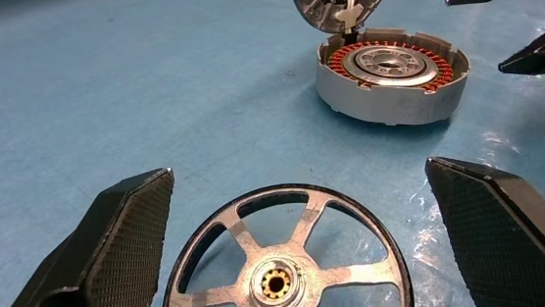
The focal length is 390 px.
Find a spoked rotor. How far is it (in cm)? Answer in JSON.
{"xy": [278, 287], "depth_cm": 12.8}
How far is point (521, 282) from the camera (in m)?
0.07
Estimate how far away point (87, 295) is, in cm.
6.0
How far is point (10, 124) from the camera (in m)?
0.25
